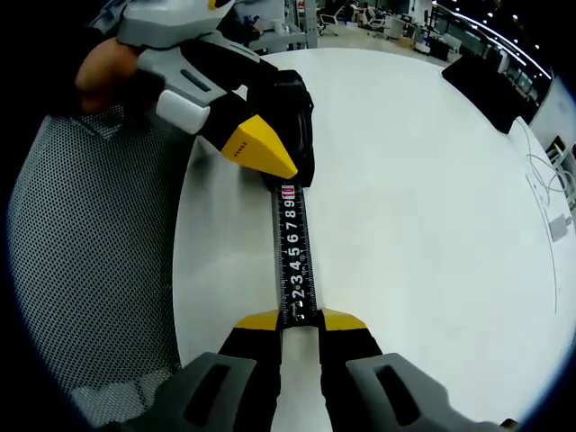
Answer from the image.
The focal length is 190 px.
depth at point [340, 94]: 22.4cm.
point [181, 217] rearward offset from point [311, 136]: 3.6cm.
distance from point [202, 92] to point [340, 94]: 21.3cm.
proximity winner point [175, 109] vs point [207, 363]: Point [207, 363].
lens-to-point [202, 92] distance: 8.0cm.
